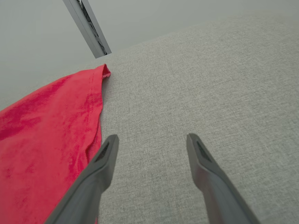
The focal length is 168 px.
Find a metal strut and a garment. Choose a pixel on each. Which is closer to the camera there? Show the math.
Metal strut: at (85, 22), depth ~ 54.2 cm
Garment: at (34, 141), depth ~ 18.2 cm
Depths: 18.2 < 54.2
Closer: garment
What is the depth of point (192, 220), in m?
0.110
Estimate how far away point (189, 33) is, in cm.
30.8
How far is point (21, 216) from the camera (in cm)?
13.2
